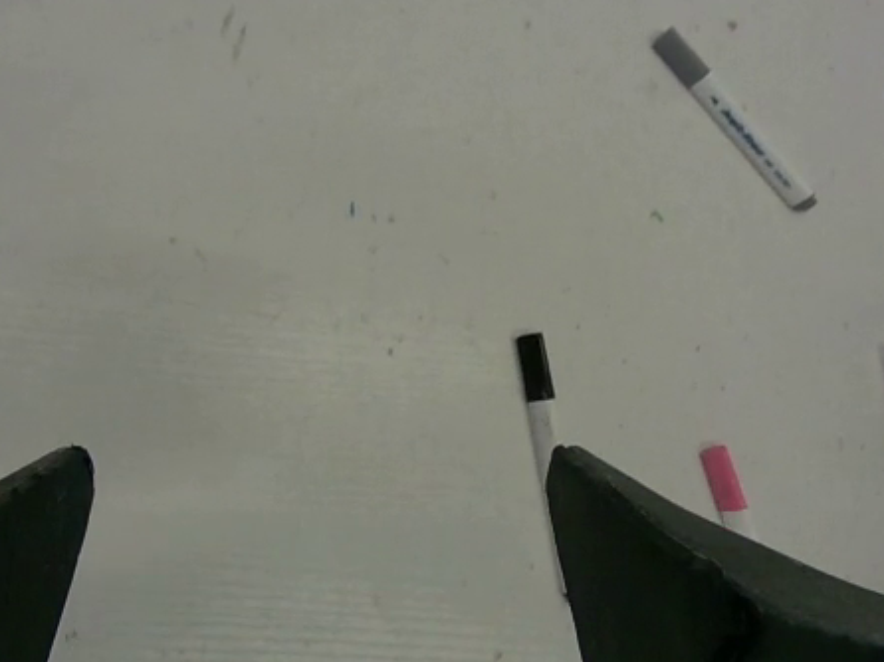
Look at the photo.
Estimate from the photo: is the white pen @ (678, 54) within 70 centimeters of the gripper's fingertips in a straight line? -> Yep
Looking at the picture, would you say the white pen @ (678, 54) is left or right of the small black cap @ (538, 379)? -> Right
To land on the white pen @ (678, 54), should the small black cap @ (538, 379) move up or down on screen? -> Up
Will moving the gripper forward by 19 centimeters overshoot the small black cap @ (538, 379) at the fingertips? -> Yep
